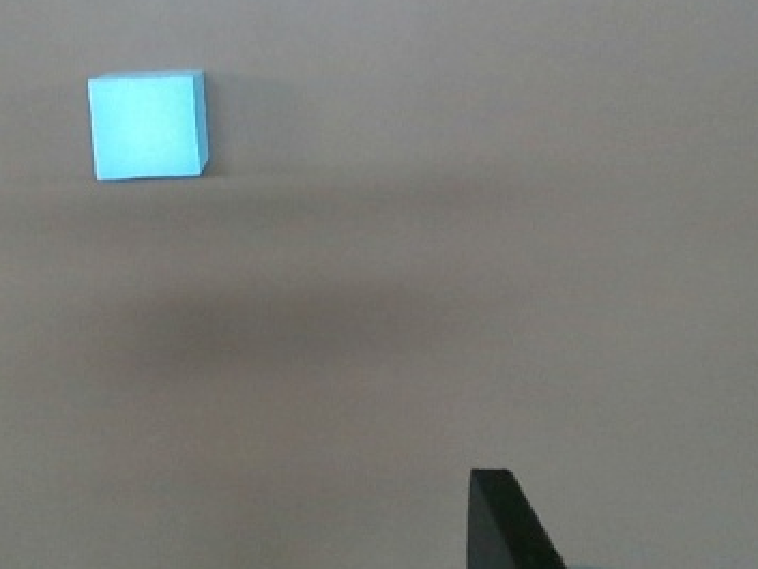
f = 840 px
Operator: Please work out how wide the blue block at pixel (149, 125) is. Answer in a sentence.
Robot: The real width of the blue block at pixel (149, 125) is roughly 0.07 meters.
